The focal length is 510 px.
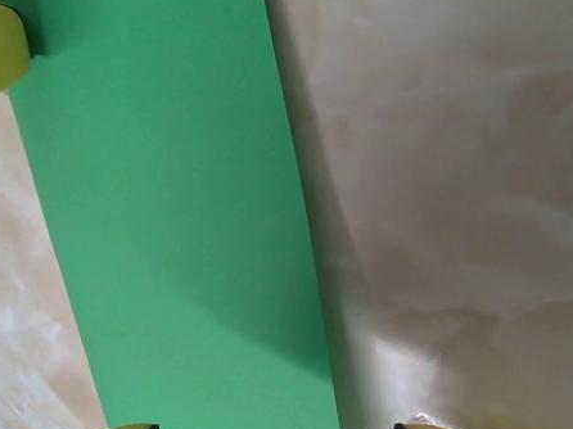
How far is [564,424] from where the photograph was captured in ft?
0.282

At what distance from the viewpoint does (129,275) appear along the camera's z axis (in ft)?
0.461

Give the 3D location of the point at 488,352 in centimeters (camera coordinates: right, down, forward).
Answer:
(3.7, 2.5, 9.0)

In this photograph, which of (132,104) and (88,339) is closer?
(132,104)

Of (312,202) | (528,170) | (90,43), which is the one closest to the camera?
(528,170)

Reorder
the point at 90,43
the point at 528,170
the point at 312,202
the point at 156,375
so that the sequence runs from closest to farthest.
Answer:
the point at 528,170
the point at 312,202
the point at 90,43
the point at 156,375

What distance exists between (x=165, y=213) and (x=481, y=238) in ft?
0.246

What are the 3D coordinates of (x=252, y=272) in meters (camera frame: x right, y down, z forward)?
(-0.008, 0.014, 0.116)

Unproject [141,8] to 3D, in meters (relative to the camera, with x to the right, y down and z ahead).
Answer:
(-0.032, -0.045, 0.114)

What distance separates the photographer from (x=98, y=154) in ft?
0.441

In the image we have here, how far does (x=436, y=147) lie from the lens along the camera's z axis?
0.287 ft

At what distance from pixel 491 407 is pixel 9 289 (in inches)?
6.58

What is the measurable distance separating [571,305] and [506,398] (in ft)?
0.072

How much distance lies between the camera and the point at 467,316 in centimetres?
9.1

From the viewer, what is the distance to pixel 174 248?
0.419 feet

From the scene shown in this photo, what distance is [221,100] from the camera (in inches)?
4.27

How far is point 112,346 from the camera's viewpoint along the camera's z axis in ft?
0.502

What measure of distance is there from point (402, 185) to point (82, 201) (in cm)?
9.4

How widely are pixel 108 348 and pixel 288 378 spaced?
67 millimetres

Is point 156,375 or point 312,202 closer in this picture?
point 312,202

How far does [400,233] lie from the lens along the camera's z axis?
0.094 metres

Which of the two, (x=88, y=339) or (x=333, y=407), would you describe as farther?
(x=88, y=339)
